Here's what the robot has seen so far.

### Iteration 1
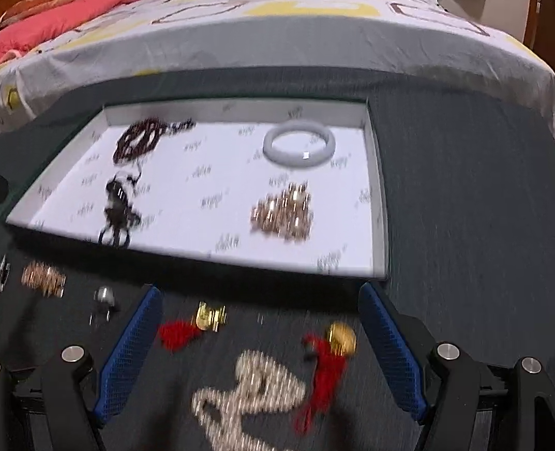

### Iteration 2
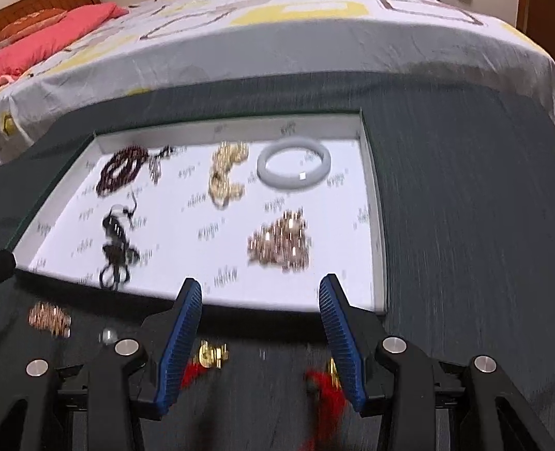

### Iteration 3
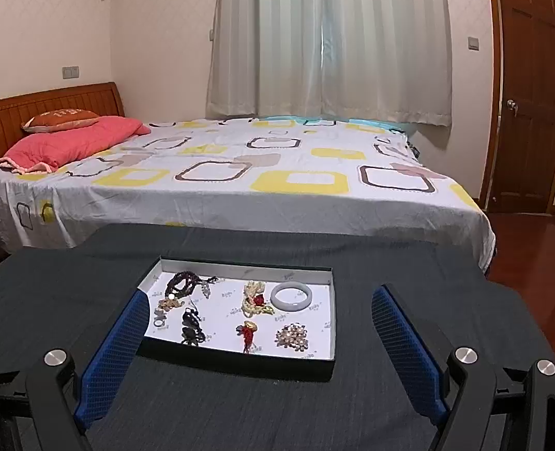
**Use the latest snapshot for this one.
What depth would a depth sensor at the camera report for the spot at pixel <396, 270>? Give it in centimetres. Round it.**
About 60 centimeters

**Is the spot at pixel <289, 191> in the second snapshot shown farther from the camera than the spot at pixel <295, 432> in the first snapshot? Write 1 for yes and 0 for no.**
1

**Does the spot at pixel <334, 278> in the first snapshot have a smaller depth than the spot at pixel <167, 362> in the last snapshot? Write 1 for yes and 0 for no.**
1

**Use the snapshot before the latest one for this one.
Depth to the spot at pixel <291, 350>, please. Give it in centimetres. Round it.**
About 18 centimeters

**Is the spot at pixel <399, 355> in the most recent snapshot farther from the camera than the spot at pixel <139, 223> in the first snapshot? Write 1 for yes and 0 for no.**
0

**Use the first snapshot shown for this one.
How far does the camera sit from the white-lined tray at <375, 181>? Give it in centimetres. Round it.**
About 23 centimeters

